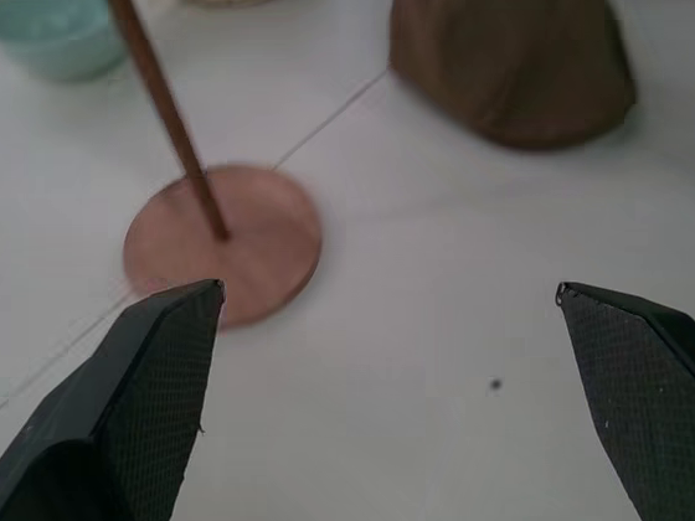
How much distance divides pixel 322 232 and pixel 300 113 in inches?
5.15

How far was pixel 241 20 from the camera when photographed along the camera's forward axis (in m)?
0.51

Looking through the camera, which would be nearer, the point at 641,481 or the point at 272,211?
the point at 641,481

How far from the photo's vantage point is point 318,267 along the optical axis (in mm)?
329

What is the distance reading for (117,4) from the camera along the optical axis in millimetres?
200

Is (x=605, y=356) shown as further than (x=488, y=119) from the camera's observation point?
No

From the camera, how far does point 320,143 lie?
15.64 inches

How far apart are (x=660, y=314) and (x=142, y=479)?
0.08 meters

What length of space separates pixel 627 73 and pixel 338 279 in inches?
11.37

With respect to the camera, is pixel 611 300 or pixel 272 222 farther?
pixel 272 222

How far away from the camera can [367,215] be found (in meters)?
0.35

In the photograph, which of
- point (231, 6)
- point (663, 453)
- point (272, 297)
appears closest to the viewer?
point (663, 453)

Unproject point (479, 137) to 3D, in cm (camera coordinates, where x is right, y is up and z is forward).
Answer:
(10.7, 10.0, 39.5)

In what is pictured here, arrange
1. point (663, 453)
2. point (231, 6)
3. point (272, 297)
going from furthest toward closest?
point (231, 6) > point (272, 297) > point (663, 453)

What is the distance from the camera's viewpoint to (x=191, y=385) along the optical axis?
8.3 centimetres

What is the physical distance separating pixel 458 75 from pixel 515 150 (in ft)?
0.24

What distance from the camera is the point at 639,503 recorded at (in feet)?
0.25

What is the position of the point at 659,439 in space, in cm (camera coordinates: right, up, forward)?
(4.6, -2.6, 7.1)

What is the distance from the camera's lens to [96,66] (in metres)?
0.45

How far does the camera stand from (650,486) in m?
0.07

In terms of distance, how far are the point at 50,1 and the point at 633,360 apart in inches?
23.35

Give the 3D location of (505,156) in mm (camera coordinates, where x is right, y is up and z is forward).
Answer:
(124, 81, 383)

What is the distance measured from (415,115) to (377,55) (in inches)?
3.56
